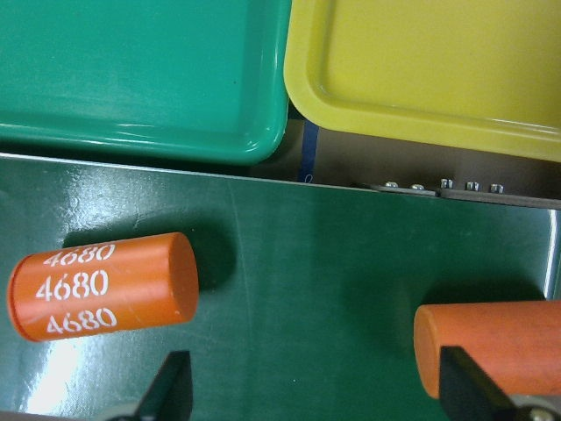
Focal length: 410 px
Q: How far must the end effector travel sideways and vertically to aim directly at the orange cylinder at pixel (137,282)?
A: 8.0 centimetres left; 2.0 centimetres up.
Q: How far in front of the end effector tip, along its axis, is the orange cylinder at pixel (137,282)?
A: ~3.3 centimetres.
